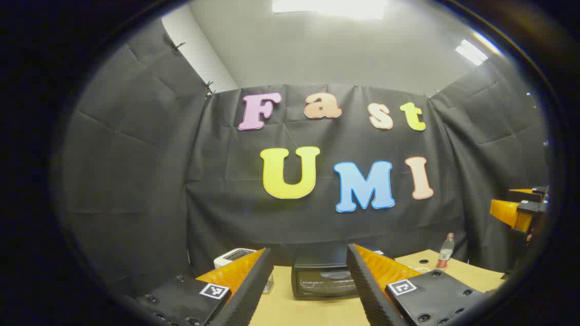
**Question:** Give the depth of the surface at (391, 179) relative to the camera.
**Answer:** 85.3 cm

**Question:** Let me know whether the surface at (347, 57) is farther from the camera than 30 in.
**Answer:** yes

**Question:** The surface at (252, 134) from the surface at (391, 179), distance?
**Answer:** 93.9 cm

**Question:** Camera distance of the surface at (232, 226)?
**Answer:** 83.7 cm

